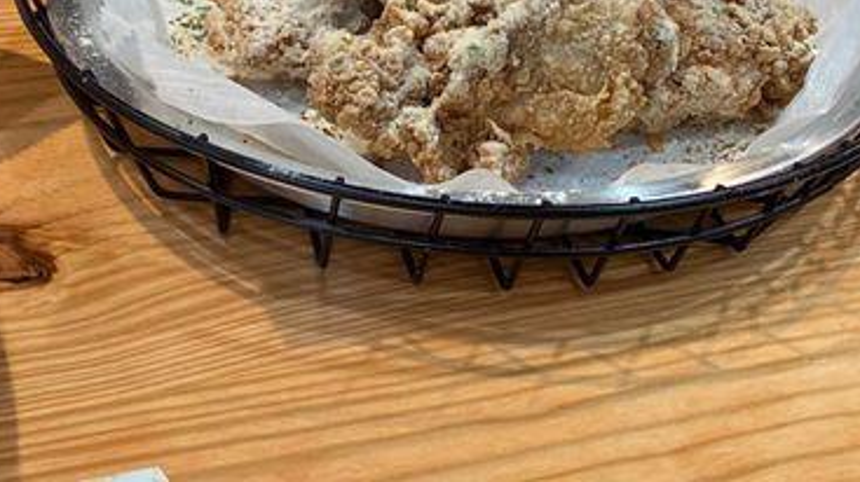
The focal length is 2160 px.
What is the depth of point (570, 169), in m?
0.541
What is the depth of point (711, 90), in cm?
54.6
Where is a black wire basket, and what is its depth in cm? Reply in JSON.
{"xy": [458, 218], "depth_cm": 51.1}
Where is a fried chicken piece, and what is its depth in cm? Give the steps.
Pixel: (497, 66)
Opposite edges: (310, 99), (676, 33)
Apparent size = √((676 - 310)² + (99 - 33)²) = 372 px
Real size ≈ 9.1 cm
Distance from the camera = focal length × real size / apparent size = 2160 × 9.1 / 372 = 52.8 cm
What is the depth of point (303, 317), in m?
0.516
